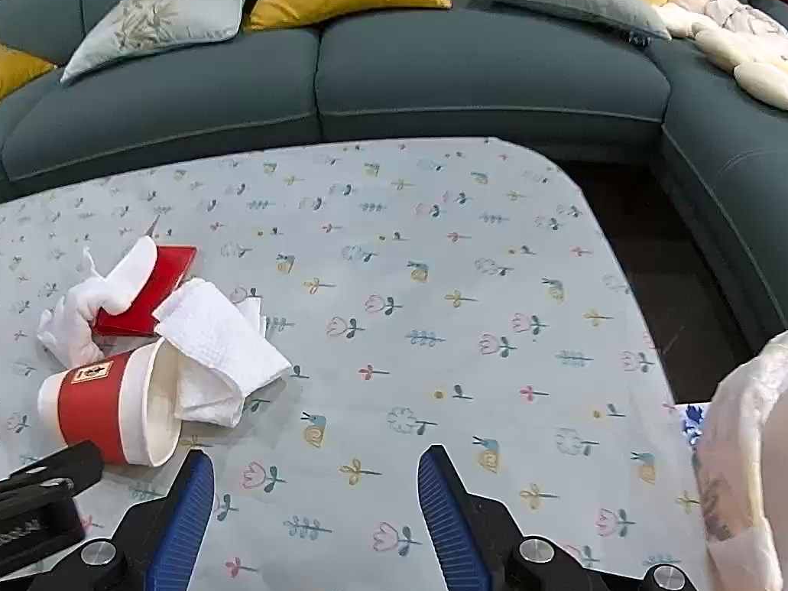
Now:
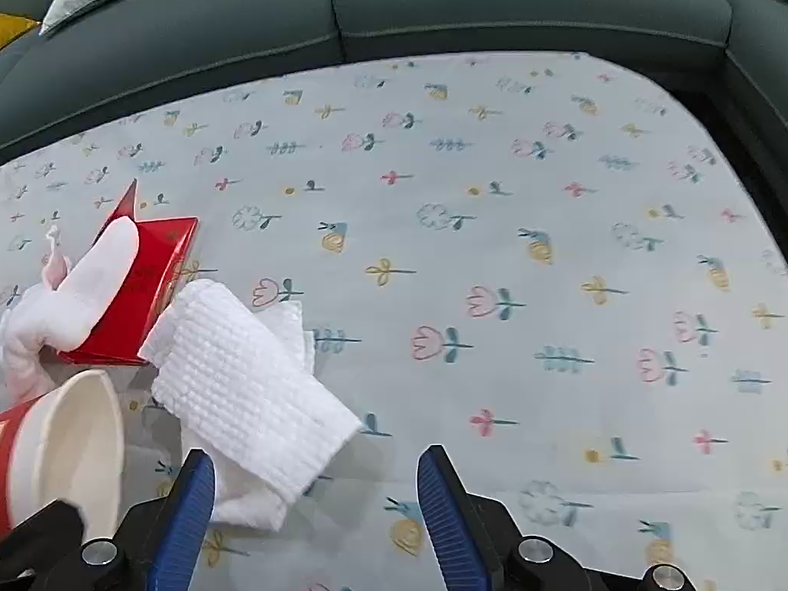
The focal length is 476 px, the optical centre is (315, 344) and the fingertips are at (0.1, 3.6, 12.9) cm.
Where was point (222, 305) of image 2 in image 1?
[213, 293]
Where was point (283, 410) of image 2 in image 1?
[243, 350]
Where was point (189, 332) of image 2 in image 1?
[192, 302]
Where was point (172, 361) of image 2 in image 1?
[179, 316]
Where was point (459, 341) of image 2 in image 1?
[357, 326]
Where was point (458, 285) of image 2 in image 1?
[361, 294]
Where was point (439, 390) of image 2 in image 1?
[341, 353]
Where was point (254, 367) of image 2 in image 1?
[230, 326]
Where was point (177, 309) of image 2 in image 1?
[185, 290]
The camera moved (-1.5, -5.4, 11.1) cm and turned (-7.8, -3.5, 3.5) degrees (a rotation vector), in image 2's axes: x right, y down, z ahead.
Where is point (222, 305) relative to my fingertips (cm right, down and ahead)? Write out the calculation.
Match in image 1: (213, 293)
Lens distortion: small
With the camera's turn undone = (213, 293) rotated by (7.8, 3.5, -3.5) degrees = (236, 233)
Disparity in y = 233 - 305 = -72 px
Pixels from centre = 233 - 344 = -111 px
Depth = (focal length * move down - pixels from centre * move ahead) / disparity = (476 * (-5.4) - (-111) * 11.1) / (-72) = (-2570.4 - (-1232.1)) / (-72) = -1338.3 / (-72) = 18.6 cm
Right of the camera = (x - centre x) * depth / focal length = (222 - 315) * 18.6 / 476 = -3.6 cm
Down from the camera = (y - centre y) * depth / focal length = (305 - 344) * 18.6 / 476 = -1.5 cm
Offset = (right, down, depth) - fingertips = (-3.6, -1.5, 18.6) - (0.1, 3.6, 12.9) = (-3.7, -5.1, 5.7) cm
If I closed now, would that point be between the fingertips? no
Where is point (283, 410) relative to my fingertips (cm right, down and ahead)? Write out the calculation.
Match in image 1: (243, 350)
Lens distortion: small
With the camera's turn undone = (243, 350) rotated by (7.8, 3.5, -3.5) degrees = (271, 289)
Disparity in y = 289 - 410 = -121 px
Pixels from centre = 289 - 344 = -55 px
Depth = (focal length * move down - pixels from centre * move ahead) / disparity = (476 * (-5.4) - (-55) * 11.1) / (-121) = (-2570.4 - (-610.5)) / (-121) = -1959.9 / (-121) = 16.2 cm
Right of the camera = (x - centre x) * depth / focal length = (283 - 315) * 16.2 / 476 = -1.1 cm
Down from the camera = (y - centre y) * depth / focal length = (410 - 344) * 16.2 / 476 = 2.2 cm
Offset = (right, down, depth) - fingertips = (-1.1, 2.2, 16.2) - (0.1, 3.6, 12.9) = (-1.2, -1.4, 3.3) cm
If I closed now, would that point be between the fingertips? no
